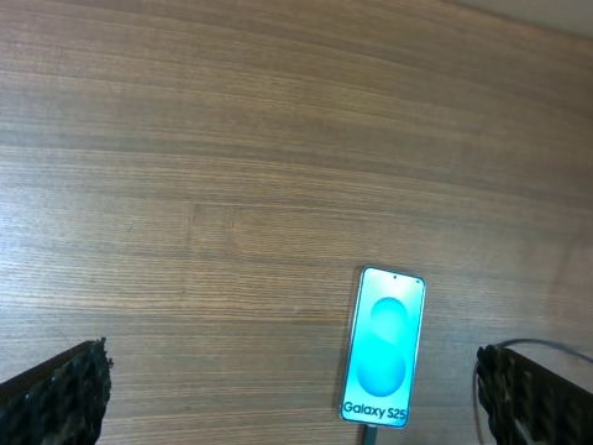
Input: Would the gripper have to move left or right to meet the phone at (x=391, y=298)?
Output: right
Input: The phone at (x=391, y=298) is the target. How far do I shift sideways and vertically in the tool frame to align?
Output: right 8.9 cm, down 17.2 cm
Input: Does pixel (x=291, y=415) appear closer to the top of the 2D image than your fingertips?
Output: no
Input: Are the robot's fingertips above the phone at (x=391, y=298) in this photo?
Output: no
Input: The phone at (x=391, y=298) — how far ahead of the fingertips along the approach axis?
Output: about 25.6 cm
